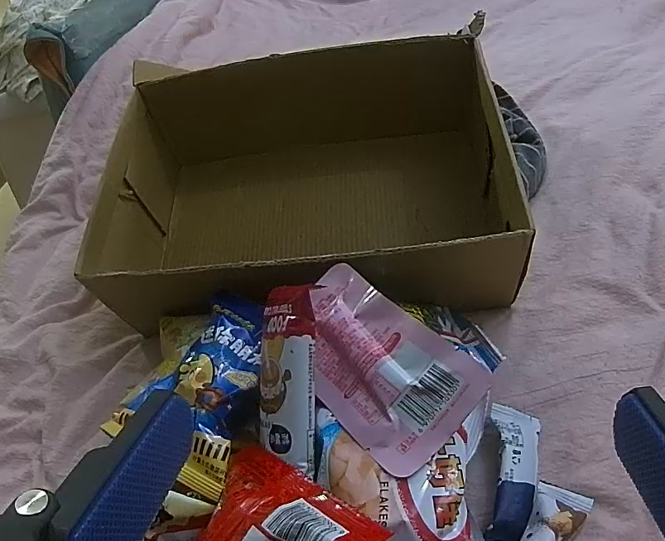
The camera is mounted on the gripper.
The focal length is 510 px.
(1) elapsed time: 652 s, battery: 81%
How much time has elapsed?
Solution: 652 s
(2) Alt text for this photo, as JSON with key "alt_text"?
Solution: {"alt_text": "An open cardboard box on a bed cover with a pile of colourful snack packets in front of it, seen from a gripper camera."}
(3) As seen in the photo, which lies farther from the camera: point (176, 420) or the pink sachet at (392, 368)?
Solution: pink sachet at (392, 368)
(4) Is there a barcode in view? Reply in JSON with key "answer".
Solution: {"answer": "yes"}
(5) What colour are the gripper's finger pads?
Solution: Dark blue
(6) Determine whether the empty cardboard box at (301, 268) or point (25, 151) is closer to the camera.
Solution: empty cardboard box at (301, 268)
